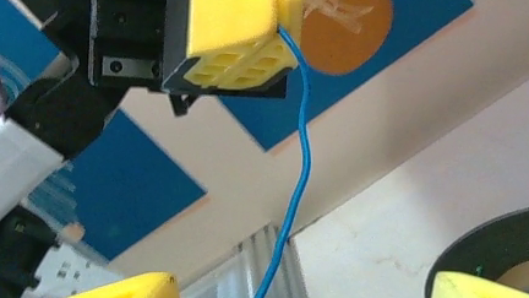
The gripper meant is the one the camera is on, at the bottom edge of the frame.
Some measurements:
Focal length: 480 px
Looking at the image, how far left or right of the fingertips is the cardboard core?
1) 0.17 m to the left
2) 0.17 m to the right
=> 2)
Approach-axis distance from fingertips to the cardboard core, please.
1) 0.04 m
2) 0.07 m
3) 0.12 m
4) 0.21 m
=> 4)
